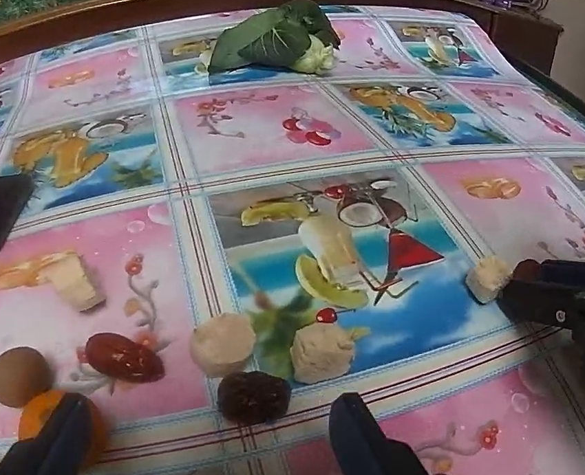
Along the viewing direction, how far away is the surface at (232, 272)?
about 19.8 centimeters
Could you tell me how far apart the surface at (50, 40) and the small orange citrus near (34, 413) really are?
about 118.2 centimeters
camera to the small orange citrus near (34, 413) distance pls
about 11.0 centimeters
